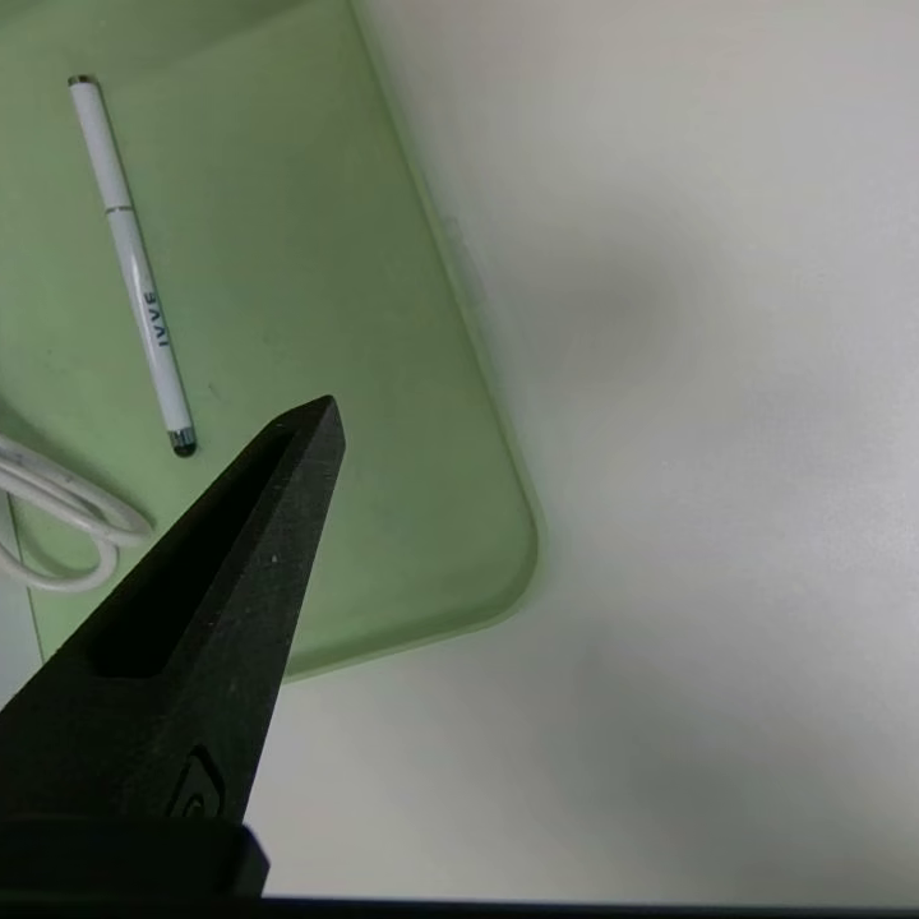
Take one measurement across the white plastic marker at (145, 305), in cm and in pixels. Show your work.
Actual size ≈ 13.9 cm
Edge pixels: (81, 76), (188, 455)
Size in the image = sqrt((188 - 81)^2 + (455 - 76)^2) = 394 px
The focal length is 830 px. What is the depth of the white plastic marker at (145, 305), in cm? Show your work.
Distance = focal length * actual size / size in the image = 830 * 13.9 / 394 = 29.3 cm
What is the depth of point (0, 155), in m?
0.31
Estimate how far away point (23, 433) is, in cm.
32.9
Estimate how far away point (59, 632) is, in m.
0.34
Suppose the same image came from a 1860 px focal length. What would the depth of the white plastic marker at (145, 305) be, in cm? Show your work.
Distance = focal length * actual size / size in the image = 1860 * 13.9 / 394 = 65.6 cm
